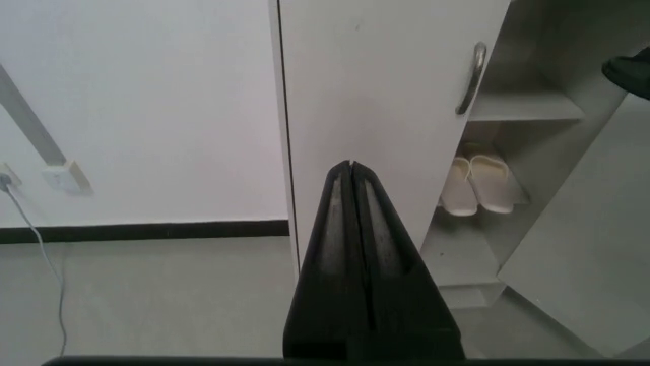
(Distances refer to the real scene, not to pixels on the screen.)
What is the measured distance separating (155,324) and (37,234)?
0.429 metres

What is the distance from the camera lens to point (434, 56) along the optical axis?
1.172ft

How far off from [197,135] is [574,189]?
0.717 meters

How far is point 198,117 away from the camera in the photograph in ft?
2.290

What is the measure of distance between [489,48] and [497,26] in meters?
0.022

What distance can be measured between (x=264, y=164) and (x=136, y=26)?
362mm

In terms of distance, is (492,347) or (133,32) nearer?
(133,32)

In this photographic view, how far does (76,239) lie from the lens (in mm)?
944

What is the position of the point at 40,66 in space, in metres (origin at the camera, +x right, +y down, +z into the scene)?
(-0.520, -0.221, 0.611)

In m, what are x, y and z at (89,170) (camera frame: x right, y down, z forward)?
(-0.551, -0.039, 0.784)

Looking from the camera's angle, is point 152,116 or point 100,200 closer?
point 152,116

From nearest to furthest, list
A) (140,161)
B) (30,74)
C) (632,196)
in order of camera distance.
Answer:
(632,196) → (30,74) → (140,161)

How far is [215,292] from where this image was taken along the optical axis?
0.859m

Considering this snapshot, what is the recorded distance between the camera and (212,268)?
901mm

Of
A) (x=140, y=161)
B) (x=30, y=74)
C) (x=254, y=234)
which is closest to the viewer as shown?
(x=30, y=74)

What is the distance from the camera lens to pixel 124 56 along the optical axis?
0.605 m

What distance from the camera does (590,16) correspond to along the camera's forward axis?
1.645 ft

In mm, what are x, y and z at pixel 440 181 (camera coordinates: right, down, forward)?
(173, -8, 493)

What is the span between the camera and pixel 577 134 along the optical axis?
1.738ft

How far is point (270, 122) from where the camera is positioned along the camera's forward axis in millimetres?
712

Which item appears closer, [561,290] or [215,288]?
[561,290]

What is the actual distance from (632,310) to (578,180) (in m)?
0.245

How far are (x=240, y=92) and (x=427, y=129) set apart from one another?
0.397 metres
